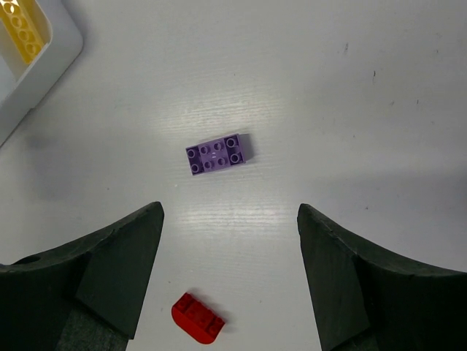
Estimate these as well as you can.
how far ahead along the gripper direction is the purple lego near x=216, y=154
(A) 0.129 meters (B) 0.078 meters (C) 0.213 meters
A
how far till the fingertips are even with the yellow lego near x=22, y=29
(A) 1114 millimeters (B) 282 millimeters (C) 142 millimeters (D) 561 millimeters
B
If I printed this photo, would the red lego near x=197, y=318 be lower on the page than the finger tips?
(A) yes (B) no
A
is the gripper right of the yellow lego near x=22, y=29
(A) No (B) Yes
B
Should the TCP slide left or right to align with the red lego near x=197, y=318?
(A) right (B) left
B
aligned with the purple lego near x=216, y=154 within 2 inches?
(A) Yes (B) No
B
